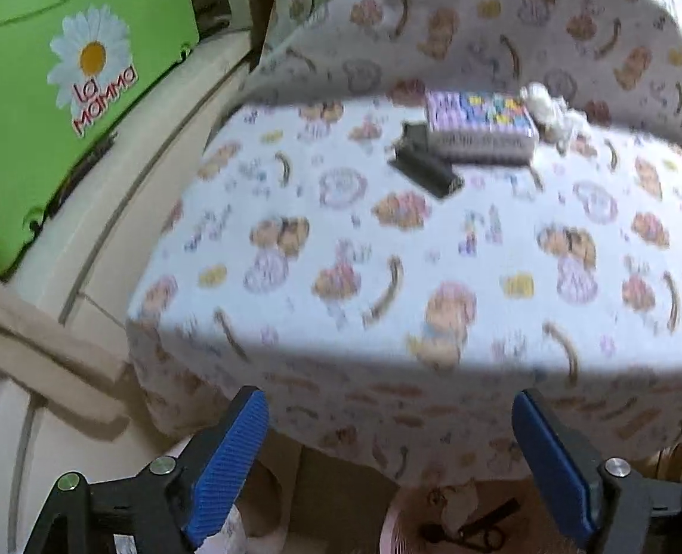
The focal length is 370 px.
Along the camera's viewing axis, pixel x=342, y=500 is 48.2 centimeters out.
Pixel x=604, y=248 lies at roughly 17.3 centimeters from the camera.
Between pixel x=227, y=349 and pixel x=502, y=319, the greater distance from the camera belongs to pixel x=227, y=349.
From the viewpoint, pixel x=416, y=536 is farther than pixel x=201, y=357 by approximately 20.7 centimeters.
